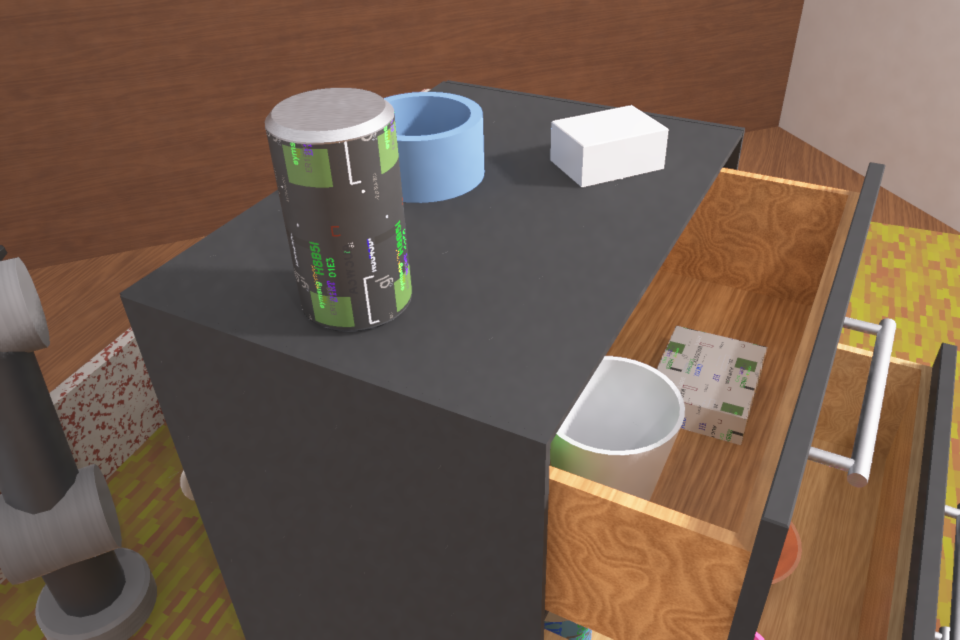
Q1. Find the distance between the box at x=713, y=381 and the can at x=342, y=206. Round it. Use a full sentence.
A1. The direct distance between the box at x=713, y=381 and the can at x=342, y=206 works out to 0.3 metres.

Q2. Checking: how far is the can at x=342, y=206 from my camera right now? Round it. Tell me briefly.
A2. The scene depth at the can at x=342, y=206 is 0.4 metres.

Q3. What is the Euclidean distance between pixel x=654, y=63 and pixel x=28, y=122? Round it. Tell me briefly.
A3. distance from pixel x=654, y=63 to pixel x=28, y=122 is roughly 2.4 metres

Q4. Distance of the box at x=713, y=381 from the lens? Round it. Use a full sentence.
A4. In this image, the depth of the box at x=713, y=381 is roughly 0.6 metres.

